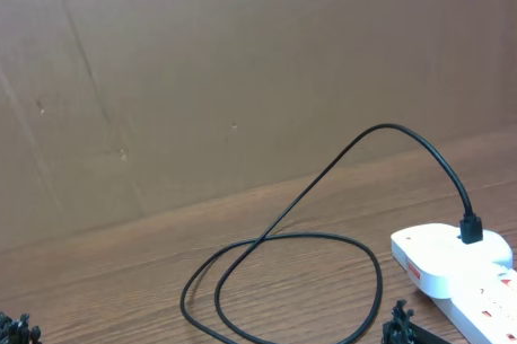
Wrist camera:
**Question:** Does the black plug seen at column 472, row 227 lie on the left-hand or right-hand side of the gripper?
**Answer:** Right.

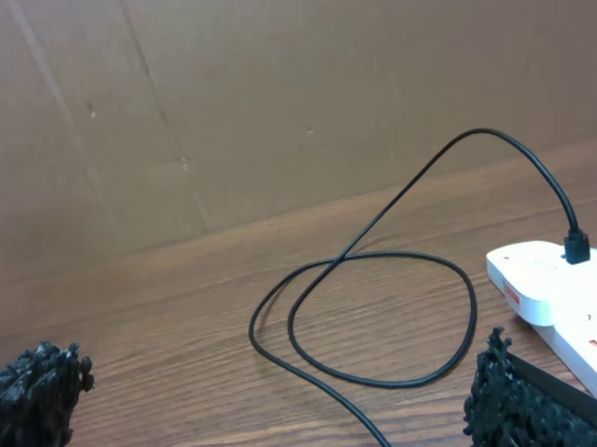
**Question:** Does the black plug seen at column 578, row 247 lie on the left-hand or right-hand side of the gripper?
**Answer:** Right.

